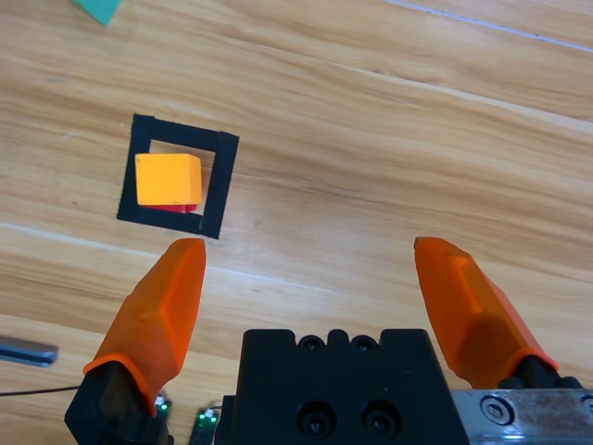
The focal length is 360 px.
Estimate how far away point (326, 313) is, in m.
0.372
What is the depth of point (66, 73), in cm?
33.9
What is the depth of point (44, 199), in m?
0.350
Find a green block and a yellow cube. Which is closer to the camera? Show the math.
Green block: pixel (102, 14), depth ≈ 32.4 cm
Yellow cube: pixel (168, 176), depth ≈ 27.4 cm
Compare the depths: 27.4 < 32.4
Closer to the camera: yellow cube
